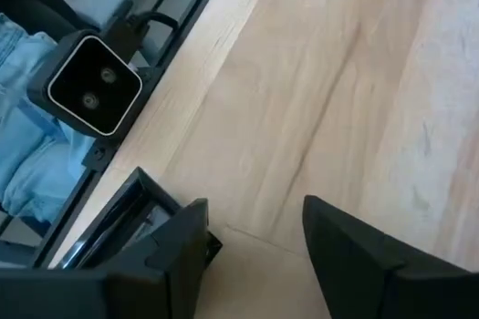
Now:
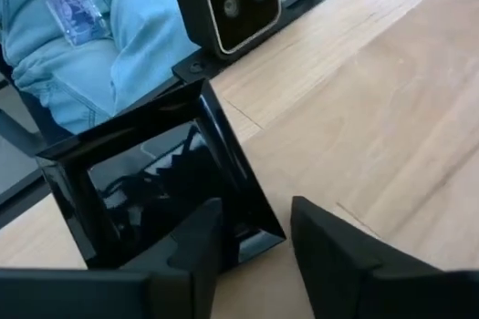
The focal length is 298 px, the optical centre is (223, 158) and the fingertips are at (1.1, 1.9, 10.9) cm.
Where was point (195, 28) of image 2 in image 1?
[77, 127]
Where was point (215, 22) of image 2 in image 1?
[82, 119]
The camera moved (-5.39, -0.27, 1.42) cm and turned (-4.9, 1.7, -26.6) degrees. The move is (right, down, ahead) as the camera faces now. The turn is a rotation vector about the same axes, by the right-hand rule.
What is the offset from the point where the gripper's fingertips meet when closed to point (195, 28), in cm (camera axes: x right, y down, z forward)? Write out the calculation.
Match in image 1: (77, 127)
Lens distortion: small
With the camera's turn undone = (77, 127) rotated by (4.9, -1.7, 26.6) degrees = (99, 34)
Parallax in x = 99 - 195 = -96 px
Pixels from centre = 99 - 223 = -124 px
Depth = (focal length * move right - pixels from centre * move ahead) / parallax = (298 * (-5.39) - (-124) * 1.42) / (-96) = (-1606.22 - (-176.08)) / (-96) = -1430.14 / (-96) = 14.9 cm
Right of the camera = (x - centre x) * depth / focal length = (195 - 223) * 14.9 / 298 = -1.4 cm
Down from the camera = (y - centre y) * depth / focal length = (28 - 158) * 14.9 / 298 = -6.5 cm
Offset = (right, down, depth) - fingertips = (-1.4, -6.5, 14.9) - (1.1, 1.9, 10.9) = (-2.5, -8.4, 4.0) cm
Would closing now pinch that exact spot? no
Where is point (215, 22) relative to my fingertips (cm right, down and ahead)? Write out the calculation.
Match in image 1: (82, 119)
Lens distortion: small
With the camera's turn undone = (82, 119) rotated by (4.9, -1.7, 26.6) degrees = (108, 29)
Parallax in x = 108 - 215 = -107 px
Pixels from centre = 108 - 223 = -115 px
Depth = (focal length * move right - pixels from centre * move ahead) / parallax = (298 * (-5.39) - (-115) * 1.42) / (-107) = (-1606.22 - (-163.3)) / (-107) = -1442.92 / (-107) = 13.5 cm
Right of the camera = (x - centre x) * depth / focal length = (215 - 223) * 13.5 / 298 = -0.4 cm
Down from the camera = (y - centre y) * depth / focal length = (22 - 158) * 13.5 / 298 = -6.2 cm
Offset = (right, down, depth) - fingertips = (-0.4, -6.2, 13.5) - (1.1, 1.9, 10.9) = (-1.5, -8.1, 2.6) cm
Would closing now pinch that exact spot? no
